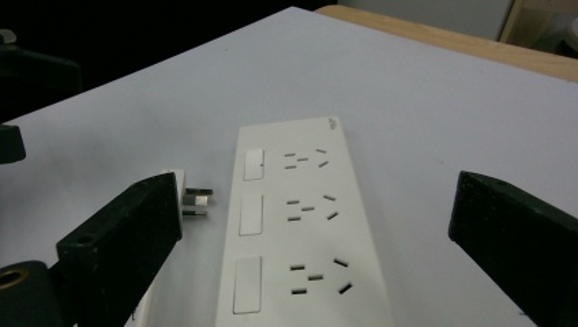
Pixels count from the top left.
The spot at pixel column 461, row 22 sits 122.2 cm from the camera.
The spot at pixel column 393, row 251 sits 18.3 cm from the camera.
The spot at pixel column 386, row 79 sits 32.1 cm from the camera.
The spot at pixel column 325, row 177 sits 20.0 cm from the camera.
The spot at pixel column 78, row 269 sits 5.8 cm from the camera.
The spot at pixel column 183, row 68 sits 39.7 cm from the camera.
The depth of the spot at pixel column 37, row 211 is 24.1 cm.
